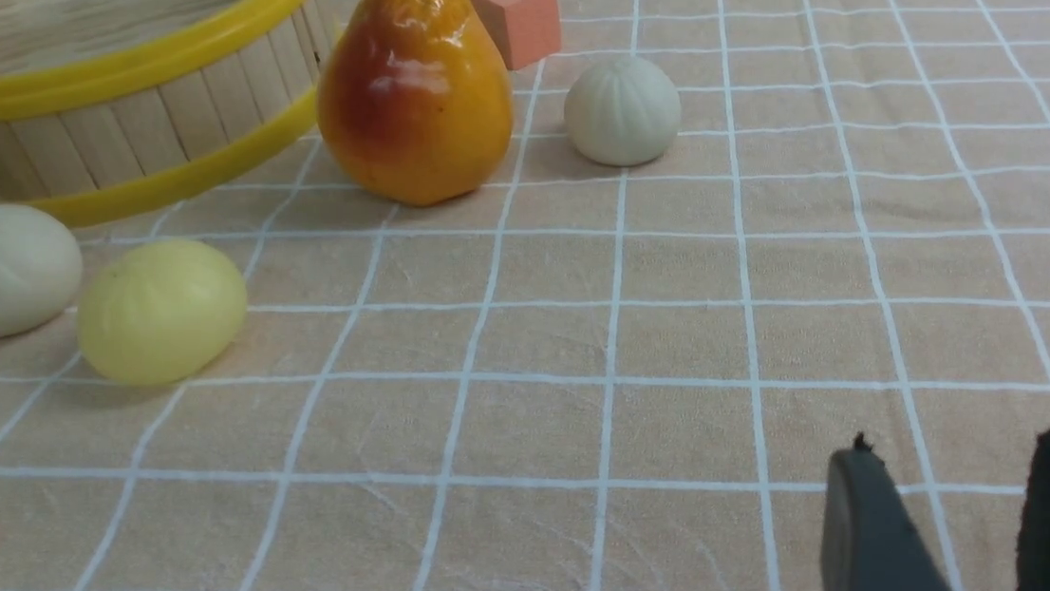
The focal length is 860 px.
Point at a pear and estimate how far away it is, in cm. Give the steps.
Position in the image: (412, 83)
Edge pixels: (347, 22), (494, 169)
Apparent size = √((494 − 347)² + (169 − 22)²) = 208 px
Actual size ≈ 7.6 cm
Depth = focal length × actual size ÷ apparent size = 860 × 7.6 ÷ 208 = 31.4 cm
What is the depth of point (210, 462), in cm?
26.7
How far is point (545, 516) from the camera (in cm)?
24.7
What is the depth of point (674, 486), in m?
0.253
